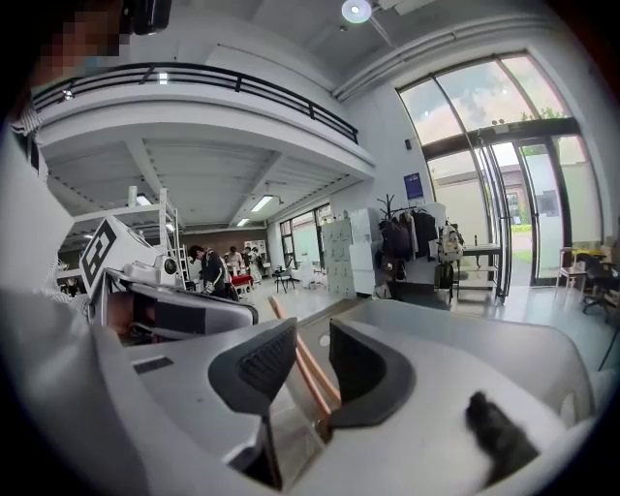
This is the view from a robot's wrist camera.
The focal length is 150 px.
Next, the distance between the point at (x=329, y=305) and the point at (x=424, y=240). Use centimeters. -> Approximately 217.9 cm.
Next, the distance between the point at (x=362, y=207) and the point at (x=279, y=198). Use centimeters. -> Approximately 197.7 cm.
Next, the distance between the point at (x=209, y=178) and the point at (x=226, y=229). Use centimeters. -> Approximately 332.2 cm.
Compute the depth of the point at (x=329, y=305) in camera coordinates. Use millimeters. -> About 2953 mm.
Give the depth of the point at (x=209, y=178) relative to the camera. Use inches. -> That's 89.8 in.
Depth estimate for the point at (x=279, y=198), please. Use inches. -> Roughly 134.4 in from the viewpoint.
